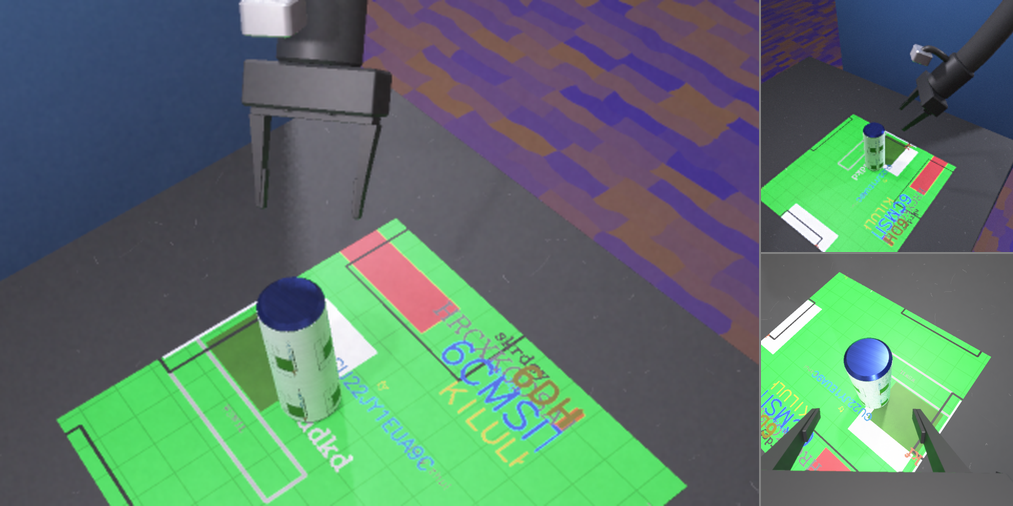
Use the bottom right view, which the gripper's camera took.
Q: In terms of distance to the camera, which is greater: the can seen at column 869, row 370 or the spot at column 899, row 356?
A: The spot at column 899, row 356.
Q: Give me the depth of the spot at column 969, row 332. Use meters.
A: Around 0.368 m.
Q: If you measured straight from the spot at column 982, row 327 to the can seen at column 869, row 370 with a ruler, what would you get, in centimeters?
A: Around 28.6 cm.
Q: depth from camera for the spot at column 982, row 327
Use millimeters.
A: Around 372 mm.
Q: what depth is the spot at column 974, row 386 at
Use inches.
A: Around 12.9 in.
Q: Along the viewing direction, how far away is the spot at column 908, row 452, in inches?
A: Around 11.3 in.
